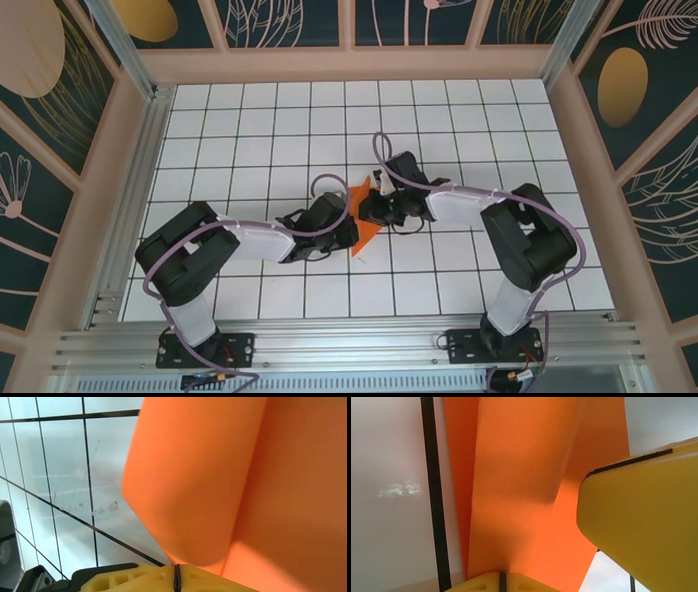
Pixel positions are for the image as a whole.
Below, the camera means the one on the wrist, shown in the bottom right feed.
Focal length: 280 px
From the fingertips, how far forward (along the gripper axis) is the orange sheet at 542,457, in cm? 1.8 cm
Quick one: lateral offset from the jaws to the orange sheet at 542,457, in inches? right 0.5 in
